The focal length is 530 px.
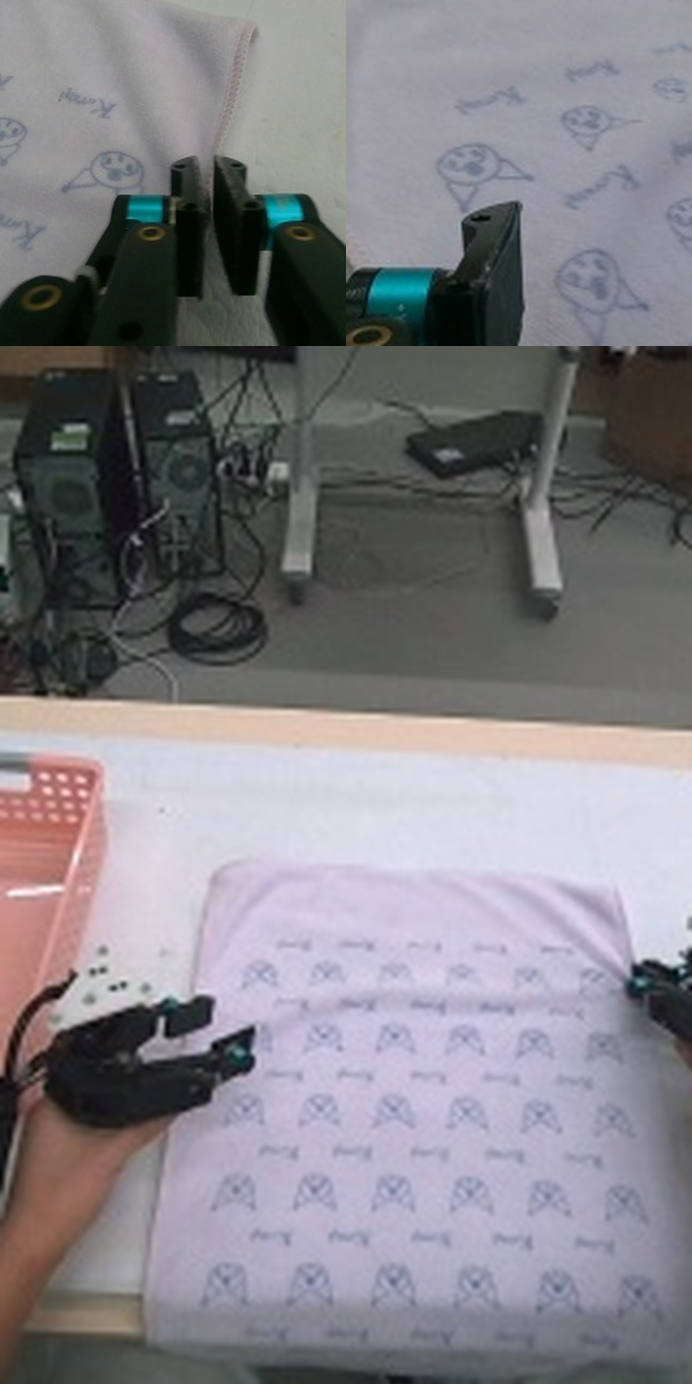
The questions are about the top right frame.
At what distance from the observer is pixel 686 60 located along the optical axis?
0.259m

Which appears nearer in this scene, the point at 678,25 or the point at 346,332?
the point at 346,332

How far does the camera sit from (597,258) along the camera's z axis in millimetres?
154

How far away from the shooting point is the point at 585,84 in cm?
22.5

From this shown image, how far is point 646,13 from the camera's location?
289 millimetres

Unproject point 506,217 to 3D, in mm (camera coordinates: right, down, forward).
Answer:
(-2, 8, 94)

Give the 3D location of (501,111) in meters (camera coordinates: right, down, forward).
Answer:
(-0.006, -0.022, 0.201)

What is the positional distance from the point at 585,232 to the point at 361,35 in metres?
0.124

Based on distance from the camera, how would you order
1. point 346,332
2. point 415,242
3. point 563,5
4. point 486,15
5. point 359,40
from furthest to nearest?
1. point 563,5
2. point 486,15
3. point 359,40
4. point 415,242
5. point 346,332

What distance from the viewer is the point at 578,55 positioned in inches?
9.53

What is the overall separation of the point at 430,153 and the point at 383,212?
0.096 feet

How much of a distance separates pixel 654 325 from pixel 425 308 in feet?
0.279

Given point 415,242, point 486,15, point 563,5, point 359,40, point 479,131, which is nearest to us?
point 415,242

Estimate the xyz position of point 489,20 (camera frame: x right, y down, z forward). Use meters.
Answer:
(-0.012, -0.068, 0.250)

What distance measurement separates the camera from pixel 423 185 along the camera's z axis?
0.165 meters

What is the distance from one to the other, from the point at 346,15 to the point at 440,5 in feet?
0.138

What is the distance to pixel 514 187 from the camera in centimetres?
17.1

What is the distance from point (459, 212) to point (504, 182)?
2.0 cm

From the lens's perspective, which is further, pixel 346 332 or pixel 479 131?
pixel 479 131

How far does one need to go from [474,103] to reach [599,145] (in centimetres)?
4.8

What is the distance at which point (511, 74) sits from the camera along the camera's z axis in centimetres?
22.0

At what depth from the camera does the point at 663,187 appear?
0.184m
